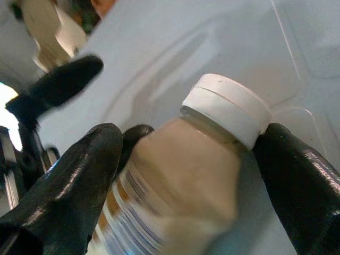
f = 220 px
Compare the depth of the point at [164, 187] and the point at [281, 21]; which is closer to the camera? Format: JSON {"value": "point at [164, 187]"}
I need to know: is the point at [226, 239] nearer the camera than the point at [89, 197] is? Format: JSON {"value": false}
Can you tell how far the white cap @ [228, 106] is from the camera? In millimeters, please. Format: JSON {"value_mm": 85}
